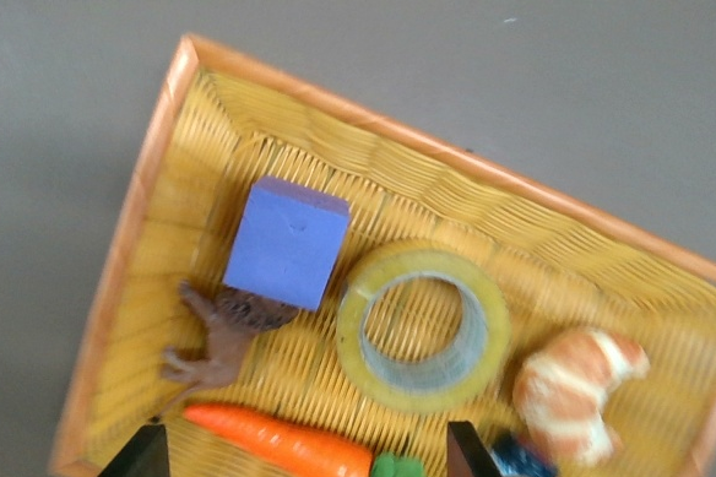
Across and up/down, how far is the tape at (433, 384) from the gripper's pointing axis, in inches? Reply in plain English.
To center the tape at (433, 384) on the tool axis, the gripper moves 2.9in right and 1.7in down.
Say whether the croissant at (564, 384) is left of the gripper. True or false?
false
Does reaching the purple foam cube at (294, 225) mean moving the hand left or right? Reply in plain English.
Relative to my fingers, the purple foam cube at (294, 225) is on my left.
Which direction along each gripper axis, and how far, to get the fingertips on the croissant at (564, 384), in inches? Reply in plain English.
Using the gripper's own axes, the move from the fingertips to the croissant at (564, 384) is 6.3in right, 1.6in down and 5.7in forward.
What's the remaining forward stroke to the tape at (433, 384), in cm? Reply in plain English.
Along where the gripper points, the separation between its tips and the tape at (433, 384) is 14.8cm.
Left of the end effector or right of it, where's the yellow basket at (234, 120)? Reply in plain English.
Horizontally, the yellow basket at (234, 120) is offset from the gripper to the left.
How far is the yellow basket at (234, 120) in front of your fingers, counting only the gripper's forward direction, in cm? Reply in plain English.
The fingertips would come level with the yellow basket at (234, 120) after a forward move of 15.4cm.
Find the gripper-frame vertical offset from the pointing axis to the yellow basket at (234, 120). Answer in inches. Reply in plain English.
The gripper's vertical error to the yellow basket at (234, 120), expressed in its own frame, is 5.1in up.
